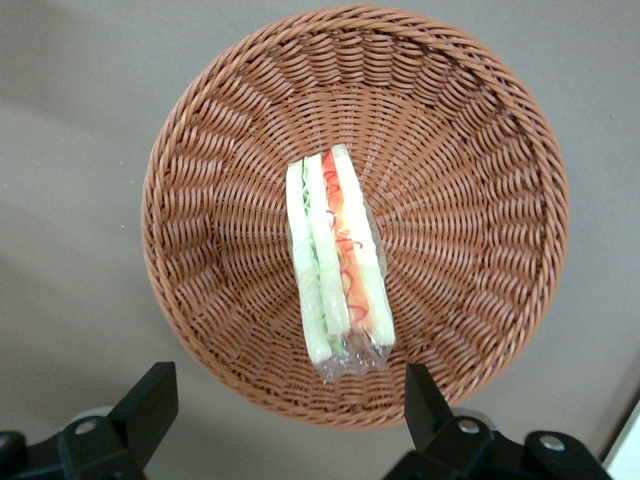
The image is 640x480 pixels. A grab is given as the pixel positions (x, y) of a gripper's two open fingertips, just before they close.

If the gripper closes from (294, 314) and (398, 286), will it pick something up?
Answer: Yes

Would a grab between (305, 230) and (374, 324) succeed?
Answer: No

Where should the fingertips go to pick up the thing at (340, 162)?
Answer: [[287, 300], [395, 255]]

